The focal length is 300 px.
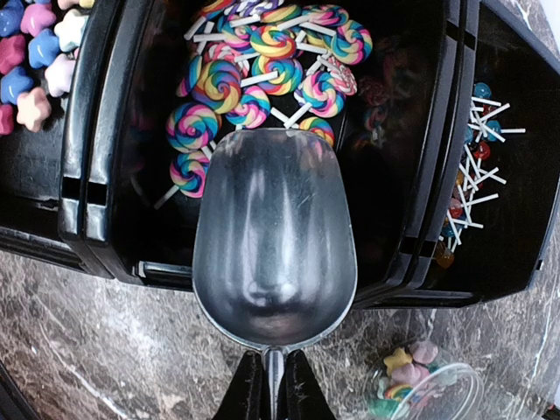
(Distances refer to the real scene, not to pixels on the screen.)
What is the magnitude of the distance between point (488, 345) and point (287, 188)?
12.10 inches

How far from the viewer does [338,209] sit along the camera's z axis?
0.114 meters

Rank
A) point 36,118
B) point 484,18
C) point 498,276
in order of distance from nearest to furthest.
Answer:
point 484,18
point 36,118
point 498,276

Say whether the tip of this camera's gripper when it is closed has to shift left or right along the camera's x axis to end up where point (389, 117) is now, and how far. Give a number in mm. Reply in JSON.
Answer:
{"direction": "right", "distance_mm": 52}

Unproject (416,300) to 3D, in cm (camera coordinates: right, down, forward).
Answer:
(9.0, 5.6, 16.5)

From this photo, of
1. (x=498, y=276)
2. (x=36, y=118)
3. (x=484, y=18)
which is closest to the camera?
(x=484, y=18)

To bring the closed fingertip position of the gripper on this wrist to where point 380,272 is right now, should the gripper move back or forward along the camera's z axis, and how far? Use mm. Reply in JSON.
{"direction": "forward", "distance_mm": 20}

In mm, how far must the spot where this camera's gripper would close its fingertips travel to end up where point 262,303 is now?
22

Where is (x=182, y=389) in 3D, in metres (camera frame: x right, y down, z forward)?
(-0.062, 0.125, 0.177)

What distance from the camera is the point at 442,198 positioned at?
4.04 inches

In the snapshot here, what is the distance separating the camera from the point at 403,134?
11.1 cm

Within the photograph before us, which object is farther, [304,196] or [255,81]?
[255,81]

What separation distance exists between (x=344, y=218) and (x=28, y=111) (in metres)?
0.174

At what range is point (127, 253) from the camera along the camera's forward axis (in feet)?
0.363

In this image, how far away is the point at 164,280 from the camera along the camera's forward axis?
0.431ft

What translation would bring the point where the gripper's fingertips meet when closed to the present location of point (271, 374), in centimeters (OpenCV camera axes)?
(0.0, -0.5, -1.7)

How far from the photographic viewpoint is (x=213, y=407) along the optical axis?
0.603 feet

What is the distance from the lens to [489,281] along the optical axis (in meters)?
0.169

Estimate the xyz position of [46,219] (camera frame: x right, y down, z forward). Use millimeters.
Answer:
(-125, 5, 134)

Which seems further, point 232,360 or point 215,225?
point 232,360

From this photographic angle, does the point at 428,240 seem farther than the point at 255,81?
No

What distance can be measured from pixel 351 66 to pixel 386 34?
0.113ft

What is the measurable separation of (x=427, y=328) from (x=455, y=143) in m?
0.184

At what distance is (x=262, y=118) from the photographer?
152mm

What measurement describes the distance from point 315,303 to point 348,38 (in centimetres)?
12.9

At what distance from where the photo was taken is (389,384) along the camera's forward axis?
189mm

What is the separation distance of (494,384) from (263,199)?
396 mm
